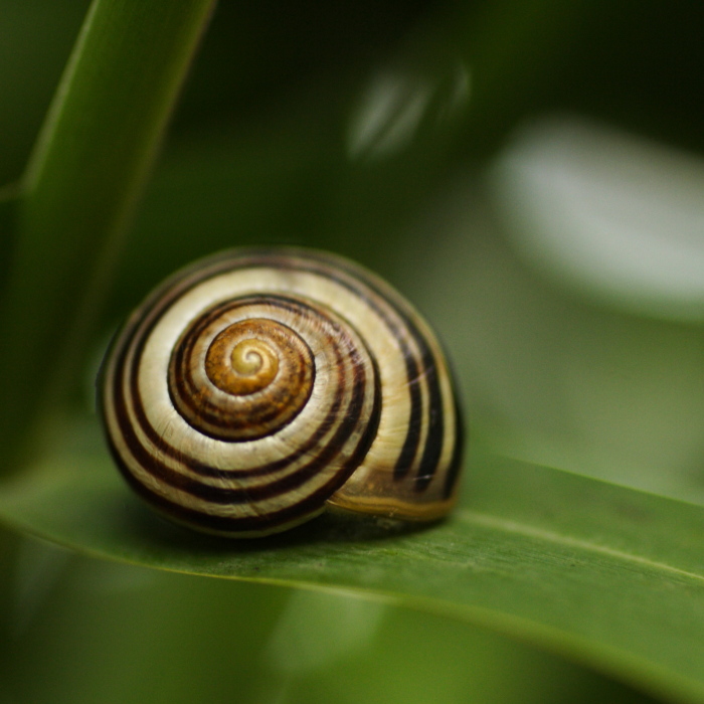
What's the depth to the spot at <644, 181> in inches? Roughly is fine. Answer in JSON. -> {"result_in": 4}
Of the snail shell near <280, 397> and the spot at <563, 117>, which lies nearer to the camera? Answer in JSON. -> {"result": "snail shell near <280, 397>"}
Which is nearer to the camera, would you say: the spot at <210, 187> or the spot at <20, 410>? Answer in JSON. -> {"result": "spot at <20, 410>"}
